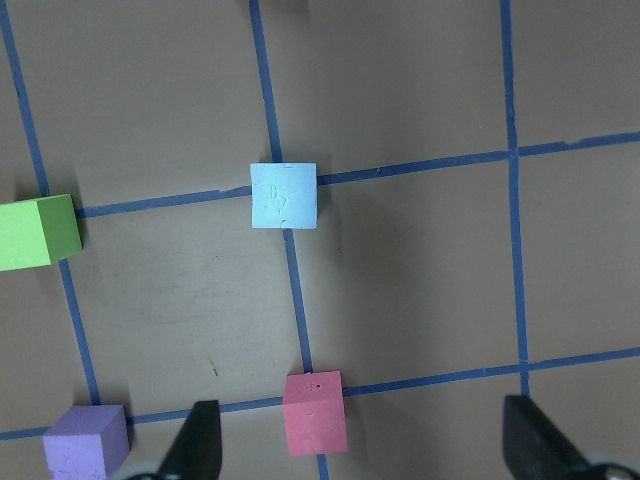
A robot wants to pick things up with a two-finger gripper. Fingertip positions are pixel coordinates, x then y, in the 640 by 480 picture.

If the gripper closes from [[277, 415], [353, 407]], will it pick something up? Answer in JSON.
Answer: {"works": true}

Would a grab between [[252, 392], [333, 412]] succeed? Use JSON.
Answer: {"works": false, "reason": "finger_hits_object"}

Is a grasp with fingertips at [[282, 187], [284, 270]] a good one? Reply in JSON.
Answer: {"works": false, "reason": "finger_hits_object"}

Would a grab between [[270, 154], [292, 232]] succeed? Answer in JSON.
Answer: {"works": true}

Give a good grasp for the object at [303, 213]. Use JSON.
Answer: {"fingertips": [[244, 194], [327, 194]]}

